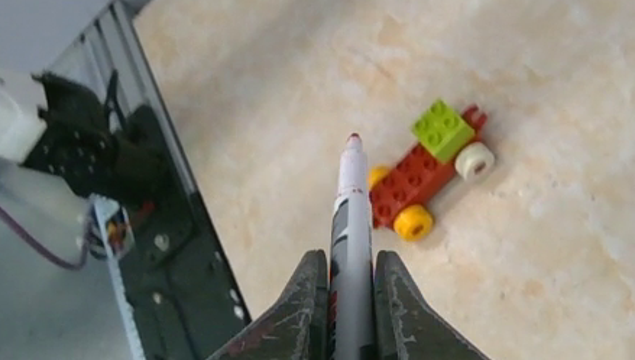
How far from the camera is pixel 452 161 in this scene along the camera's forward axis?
44.6 centimetres

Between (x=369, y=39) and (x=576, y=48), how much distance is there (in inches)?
7.47

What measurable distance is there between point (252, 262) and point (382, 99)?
0.603ft

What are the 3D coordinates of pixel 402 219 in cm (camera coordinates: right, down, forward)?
(6.3, 2.8, 45.3)

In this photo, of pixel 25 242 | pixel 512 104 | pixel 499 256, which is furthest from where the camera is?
pixel 25 242

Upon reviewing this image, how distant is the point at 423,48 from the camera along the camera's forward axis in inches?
20.69

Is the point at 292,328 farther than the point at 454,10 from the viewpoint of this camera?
No

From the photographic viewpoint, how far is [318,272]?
119 mm

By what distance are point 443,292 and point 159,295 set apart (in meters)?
0.292

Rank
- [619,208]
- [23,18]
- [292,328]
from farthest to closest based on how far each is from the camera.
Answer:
[23,18]
[619,208]
[292,328]

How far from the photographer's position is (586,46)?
0.436 meters

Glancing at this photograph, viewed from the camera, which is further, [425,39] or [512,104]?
[425,39]

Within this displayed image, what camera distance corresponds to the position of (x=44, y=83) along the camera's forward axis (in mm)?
572

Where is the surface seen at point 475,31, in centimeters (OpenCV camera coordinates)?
(12.9, -12.1, 49.8)

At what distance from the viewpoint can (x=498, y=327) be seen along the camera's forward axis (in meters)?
0.411

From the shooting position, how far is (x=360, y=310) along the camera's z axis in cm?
10.8

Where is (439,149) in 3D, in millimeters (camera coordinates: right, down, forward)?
(85, -21, 430)

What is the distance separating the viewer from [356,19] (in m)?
0.583

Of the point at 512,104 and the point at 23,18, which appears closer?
the point at 512,104

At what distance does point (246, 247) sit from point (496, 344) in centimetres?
24.9

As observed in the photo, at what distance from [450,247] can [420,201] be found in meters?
0.041

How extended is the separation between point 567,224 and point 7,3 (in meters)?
0.718

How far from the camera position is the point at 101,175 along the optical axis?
0.607m
